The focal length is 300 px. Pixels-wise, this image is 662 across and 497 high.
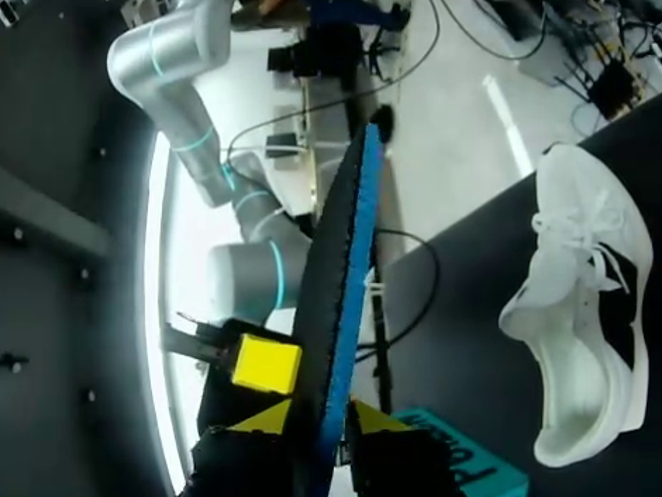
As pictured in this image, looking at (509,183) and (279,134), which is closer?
(509,183)

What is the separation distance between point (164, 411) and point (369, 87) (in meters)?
4.327

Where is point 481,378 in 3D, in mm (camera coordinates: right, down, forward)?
(253, 206, 416)

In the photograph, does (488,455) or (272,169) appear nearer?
(488,455)

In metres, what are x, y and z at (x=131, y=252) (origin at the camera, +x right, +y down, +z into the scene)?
(-2.252, -0.027, 2.841)

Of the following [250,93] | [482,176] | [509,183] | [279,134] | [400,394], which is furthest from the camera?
[250,93]

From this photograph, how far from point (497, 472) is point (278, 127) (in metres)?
3.977

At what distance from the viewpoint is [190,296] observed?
3000 millimetres

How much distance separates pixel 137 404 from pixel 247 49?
5384mm

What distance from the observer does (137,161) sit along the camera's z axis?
10.068 ft

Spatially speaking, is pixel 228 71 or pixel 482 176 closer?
pixel 482 176

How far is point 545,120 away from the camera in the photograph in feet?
3.171

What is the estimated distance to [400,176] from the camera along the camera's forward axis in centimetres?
271.5

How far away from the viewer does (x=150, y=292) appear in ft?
8.398

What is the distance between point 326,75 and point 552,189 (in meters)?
3.037

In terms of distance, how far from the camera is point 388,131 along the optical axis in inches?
112.67

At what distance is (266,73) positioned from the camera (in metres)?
3.919

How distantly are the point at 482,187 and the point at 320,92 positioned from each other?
3196 mm

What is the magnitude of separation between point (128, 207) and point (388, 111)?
10.062ft

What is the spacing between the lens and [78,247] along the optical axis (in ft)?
6.522

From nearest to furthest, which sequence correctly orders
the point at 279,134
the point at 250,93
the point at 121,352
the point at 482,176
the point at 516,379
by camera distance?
the point at 516,379 < the point at 482,176 < the point at 121,352 < the point at 279,134 < the point at 250,93

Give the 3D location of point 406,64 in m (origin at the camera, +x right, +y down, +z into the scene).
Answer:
(0.683, -1.705, 2.280)

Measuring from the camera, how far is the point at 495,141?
4.480ft
